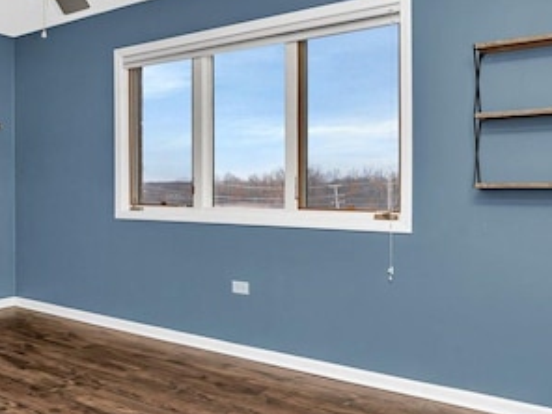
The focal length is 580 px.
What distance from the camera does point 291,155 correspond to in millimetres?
3992

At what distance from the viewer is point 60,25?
5.07 meters

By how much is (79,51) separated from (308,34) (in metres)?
2.30

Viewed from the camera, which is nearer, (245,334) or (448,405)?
(448,405)

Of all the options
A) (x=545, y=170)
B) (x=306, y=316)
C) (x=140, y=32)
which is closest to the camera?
(x=545, y=170)

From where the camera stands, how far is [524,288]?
3.21 metres

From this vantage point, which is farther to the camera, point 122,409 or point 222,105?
point 222,105

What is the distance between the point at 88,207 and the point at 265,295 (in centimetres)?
193

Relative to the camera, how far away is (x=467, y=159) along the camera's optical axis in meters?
3.33

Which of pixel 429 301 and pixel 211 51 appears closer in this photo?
pixel 429 301

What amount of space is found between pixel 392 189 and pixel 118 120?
2389 mm

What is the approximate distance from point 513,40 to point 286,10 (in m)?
1.45

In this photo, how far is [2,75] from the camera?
5.35 m

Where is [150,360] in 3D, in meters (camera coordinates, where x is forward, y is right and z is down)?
(4.00, -0.89, 1.06)

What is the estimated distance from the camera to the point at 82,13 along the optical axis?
4837 millimetres

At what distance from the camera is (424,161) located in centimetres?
345

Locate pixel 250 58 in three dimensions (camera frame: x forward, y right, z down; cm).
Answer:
(422, -20, -109)

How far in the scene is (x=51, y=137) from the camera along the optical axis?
205 inches

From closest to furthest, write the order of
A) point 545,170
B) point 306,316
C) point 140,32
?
1. point 545,170
2. point 306,316
3. point 140,32

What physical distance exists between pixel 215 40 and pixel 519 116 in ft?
7.00

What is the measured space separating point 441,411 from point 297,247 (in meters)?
1.26

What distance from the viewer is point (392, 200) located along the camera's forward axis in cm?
366

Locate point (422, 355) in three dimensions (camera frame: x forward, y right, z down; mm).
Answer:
(3511, 817, 842)
